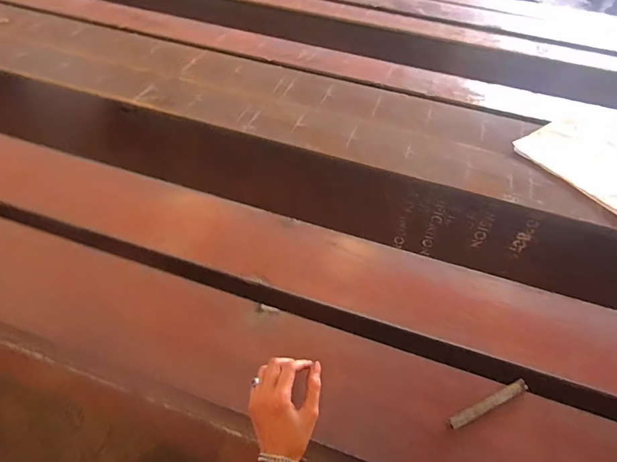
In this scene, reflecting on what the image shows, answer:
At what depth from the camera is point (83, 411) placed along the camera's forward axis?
1.403m

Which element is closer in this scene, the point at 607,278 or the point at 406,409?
the point at 406,409

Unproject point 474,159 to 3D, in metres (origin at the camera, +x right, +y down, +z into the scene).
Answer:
(0.421, -0.182, 1.041)

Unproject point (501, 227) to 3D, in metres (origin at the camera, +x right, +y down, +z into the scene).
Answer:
(0.526, -0.010, 1.127)

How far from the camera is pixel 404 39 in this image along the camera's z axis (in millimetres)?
1668

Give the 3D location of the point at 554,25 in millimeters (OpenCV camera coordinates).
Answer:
(1214, -1015, 2035)

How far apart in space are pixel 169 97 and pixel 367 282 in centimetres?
84.9

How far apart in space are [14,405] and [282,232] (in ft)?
4.364

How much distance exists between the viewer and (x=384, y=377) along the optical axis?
25.72 inches

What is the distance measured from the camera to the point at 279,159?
48.89 inches

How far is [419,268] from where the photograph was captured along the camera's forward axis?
0.816m

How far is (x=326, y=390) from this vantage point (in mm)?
639

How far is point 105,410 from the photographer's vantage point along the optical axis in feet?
4.599

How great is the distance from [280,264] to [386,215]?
0.513 meters

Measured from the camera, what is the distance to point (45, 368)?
52.35 inches

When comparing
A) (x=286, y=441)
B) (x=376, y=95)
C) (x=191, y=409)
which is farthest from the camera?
(x=376, y=95)

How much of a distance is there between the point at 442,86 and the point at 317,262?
79.5 cm

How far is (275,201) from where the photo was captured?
128.6 centimetres

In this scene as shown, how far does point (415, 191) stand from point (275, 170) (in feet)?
1.378

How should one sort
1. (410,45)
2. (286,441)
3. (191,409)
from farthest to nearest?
(410,45) → (191,409) → (286,441)

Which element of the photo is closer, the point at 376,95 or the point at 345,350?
the point at 345,350

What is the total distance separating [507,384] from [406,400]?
0.163m

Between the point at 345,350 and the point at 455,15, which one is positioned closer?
the point at 345,350
